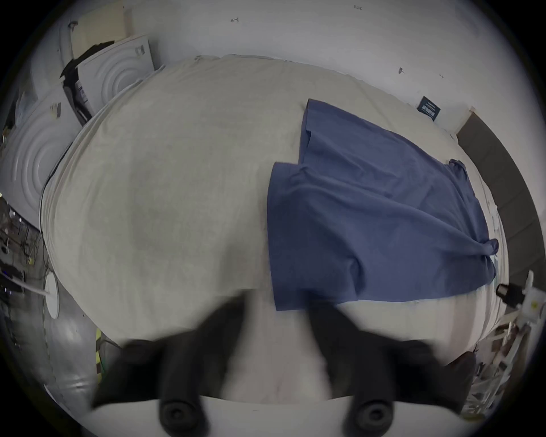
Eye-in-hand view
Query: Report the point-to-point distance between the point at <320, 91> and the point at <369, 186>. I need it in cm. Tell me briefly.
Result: I get 32.2 cm.
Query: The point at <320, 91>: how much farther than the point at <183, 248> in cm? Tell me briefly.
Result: By about 18.3 cm.
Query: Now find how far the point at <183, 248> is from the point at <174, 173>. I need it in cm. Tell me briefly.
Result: That's roughly 10.4 cm.
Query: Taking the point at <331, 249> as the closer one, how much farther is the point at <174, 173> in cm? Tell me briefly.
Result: Looks like 6.7 cm.
